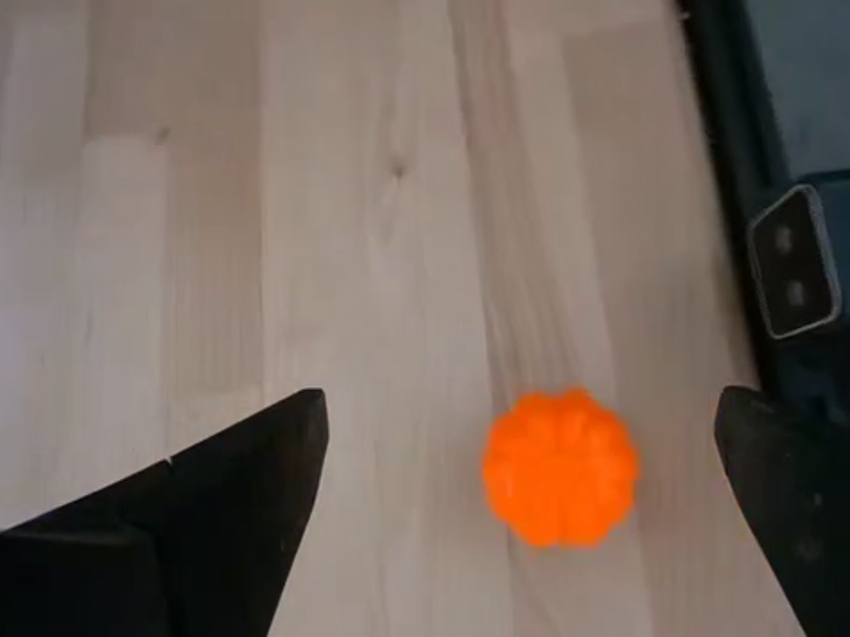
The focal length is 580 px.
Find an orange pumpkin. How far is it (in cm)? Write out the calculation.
Pixel: (560, 469)
Endpoints: (481, 467), (639, 467)
Size in the image = 639 − 481 = 158 px
Physical size ≈ 5.0 cm
Depth = focal length × physical size ÷ size in the image = 580 × 5.0 ÷ 158 = 18.4 cm
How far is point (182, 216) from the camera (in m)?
0.263
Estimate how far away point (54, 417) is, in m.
0.248
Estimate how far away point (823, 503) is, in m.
0.073
